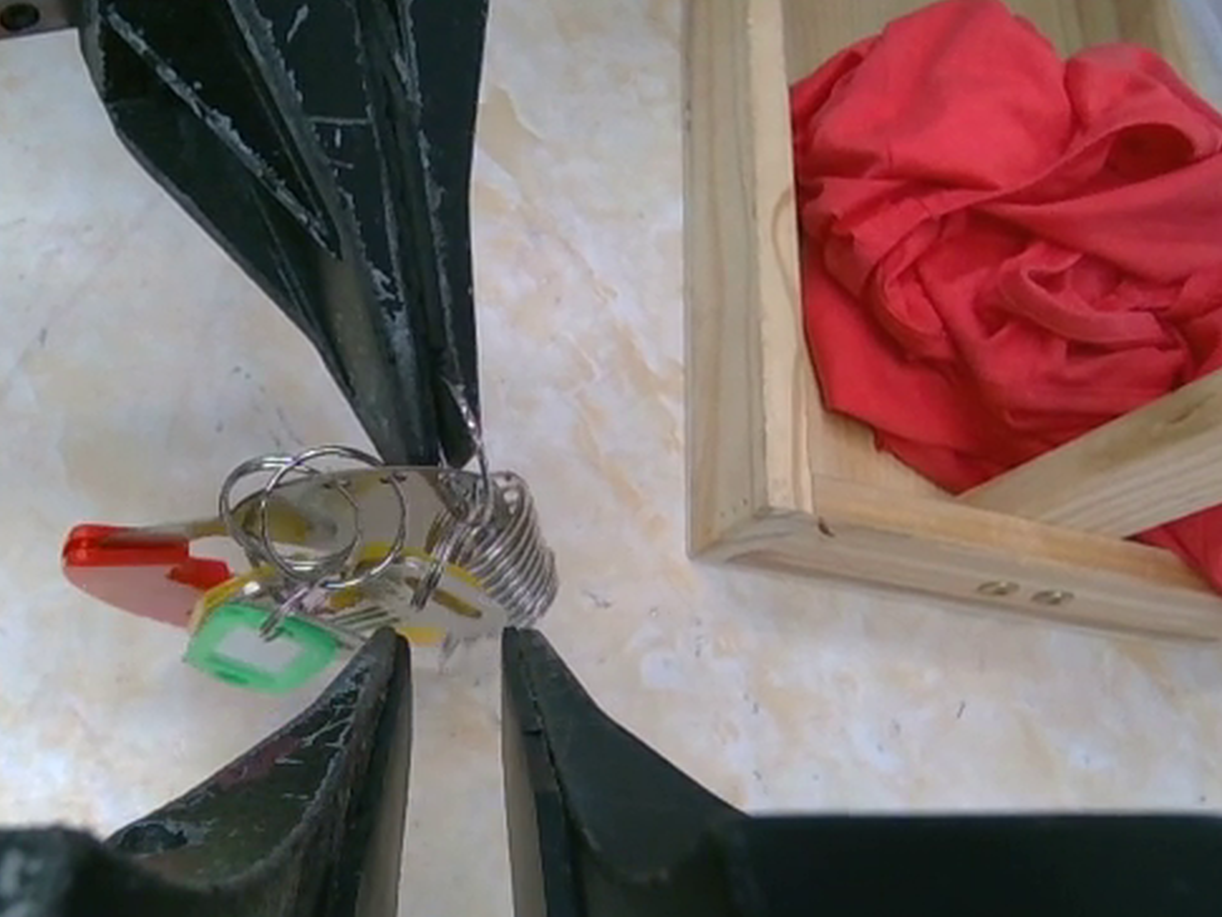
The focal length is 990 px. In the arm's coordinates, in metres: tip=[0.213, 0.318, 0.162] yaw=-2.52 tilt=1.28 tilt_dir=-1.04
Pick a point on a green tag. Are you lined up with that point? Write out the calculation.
Green tag: at (275, 656)
Going straight down, the gripper lands at: (304, 778)
Gap right in the image ~ -0.023 m
Gap up in the image ~ 0.005 m
Image right, in the arm's axes = (cos(yaw), sin(yaw)) = (cos(-2.52), sin(-2.52)) = (-0.813, -0.582)
Image up, in the arm's axes = (-sin(yaw), cos(yaw)) = (0.582, -0.813)
Move = gap right * image right + gap up * image up = -0.023 * (-0.813, -0.582) + 0.005 * (0.582, -0.813) = (0.022, 0.009) m
New position = tip + move = (0.213, 0.318) + (0.022, 0.009) = (0.235, 0.327) m
Distance to move = sqrt(0.022**2 + 0.009**2) = 0.024 m
Lined up (within 0.02 m)? 0.024 >= 0.02, so no
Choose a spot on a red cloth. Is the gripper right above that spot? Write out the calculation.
Red cloth: at (1049, 240)
Going straight down, the gripper lands at: (304, 778)
Gap right in the image ~ 0.234 m
Gap up in the image ~ 0.183 m
Image right, in the arm's axes = (cos(yaw), sin(yaw)) = (cos(-2.52), sin(-2.52)) = (-0.813, -0.582)
Image up, in the arm's axes = (-sin(yaw), cos(yaw)) = (0.582, -0.813)
Move = gap right * image right + gap up * image up = 0.234 * (-0.813, -0.582) + 0.183 * (0.582, -0.813) = (-0.084, -0.285) m
New position = tip + move = (0.213, 0.318) + (-0.084, -0.285) = (0.129, 0.033) m
Distance to move = sqrt((-0.084)**2 + (-0.285)**2) = 0.297 m
Lined up (within 0.02 m)? 0.297 >= 0.02, so no
